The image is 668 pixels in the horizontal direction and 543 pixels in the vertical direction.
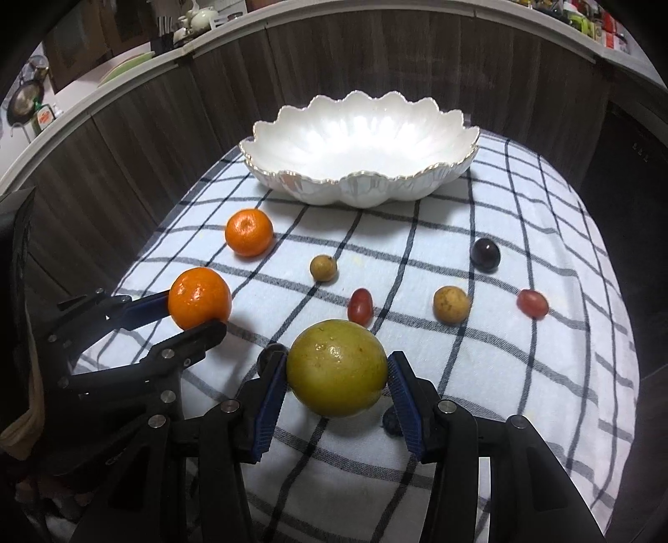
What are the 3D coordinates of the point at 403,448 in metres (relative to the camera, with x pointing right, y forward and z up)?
(0.040, 0.130, -0.097)

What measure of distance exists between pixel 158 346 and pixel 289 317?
0.106 m

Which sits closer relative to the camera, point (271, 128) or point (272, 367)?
point (272, 367)

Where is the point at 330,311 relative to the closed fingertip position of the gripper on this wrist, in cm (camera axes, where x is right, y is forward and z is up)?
(-0.6, 6.6, 1.8)

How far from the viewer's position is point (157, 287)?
23.6 cm

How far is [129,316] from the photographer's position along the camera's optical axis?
123 millimetres

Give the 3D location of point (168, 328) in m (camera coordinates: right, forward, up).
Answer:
(-0.160, 0.204, -0.038)

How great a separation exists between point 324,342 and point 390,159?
11.34 inches

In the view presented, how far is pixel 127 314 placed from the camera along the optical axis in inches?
4.77

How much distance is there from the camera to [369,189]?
0.195 metres

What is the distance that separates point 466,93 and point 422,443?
0.775 metres

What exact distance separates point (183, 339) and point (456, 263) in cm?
20.9

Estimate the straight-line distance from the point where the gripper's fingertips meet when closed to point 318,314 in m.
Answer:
0.069

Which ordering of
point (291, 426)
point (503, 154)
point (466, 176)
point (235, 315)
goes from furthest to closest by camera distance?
point (503, 154) → point (466, 176) → point (235, 315) → point (291, 426)

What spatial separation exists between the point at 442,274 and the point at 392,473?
0.155 metres

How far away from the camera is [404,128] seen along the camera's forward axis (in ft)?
1.068

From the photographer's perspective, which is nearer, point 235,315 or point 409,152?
point 235,315

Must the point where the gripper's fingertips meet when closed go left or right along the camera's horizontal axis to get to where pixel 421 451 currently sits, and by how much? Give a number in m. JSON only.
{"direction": "right", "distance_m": 0.023}

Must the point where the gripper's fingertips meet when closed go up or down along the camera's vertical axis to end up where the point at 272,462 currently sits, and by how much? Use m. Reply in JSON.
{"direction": "down", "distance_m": 0.075}

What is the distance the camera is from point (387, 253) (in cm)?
22.0

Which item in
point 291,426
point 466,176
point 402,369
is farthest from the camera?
point 466,176

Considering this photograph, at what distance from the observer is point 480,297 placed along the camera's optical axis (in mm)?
181

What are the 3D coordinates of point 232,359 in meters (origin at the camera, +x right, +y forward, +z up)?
(-0.080, 0.180, -0.055)

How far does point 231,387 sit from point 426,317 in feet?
0.500

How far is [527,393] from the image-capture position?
13.0 cm

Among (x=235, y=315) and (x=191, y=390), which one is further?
(x=235, y=315)

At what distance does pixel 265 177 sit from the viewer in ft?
0.736
